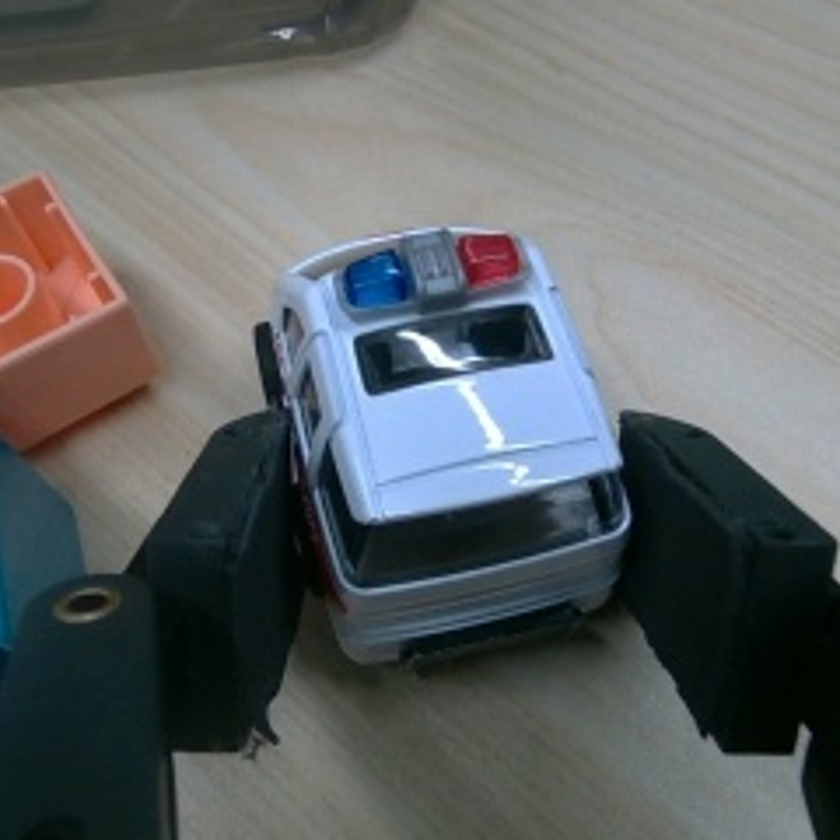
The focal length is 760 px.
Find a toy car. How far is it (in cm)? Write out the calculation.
Position in the image: (421, 351)
Edge pixels: (395, 235), (496, 640)
Size in the image = √((496 − 395)² + (640 − 235)²) = 417 px
Physical size ≈ 4.3 cm
Distance from the camera = focal length × physical size / size in the image = 760 × 4.3 / 417 = 7.8 cm
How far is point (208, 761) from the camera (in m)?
0.099
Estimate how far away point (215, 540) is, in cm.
6.7
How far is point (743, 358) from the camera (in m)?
0.129
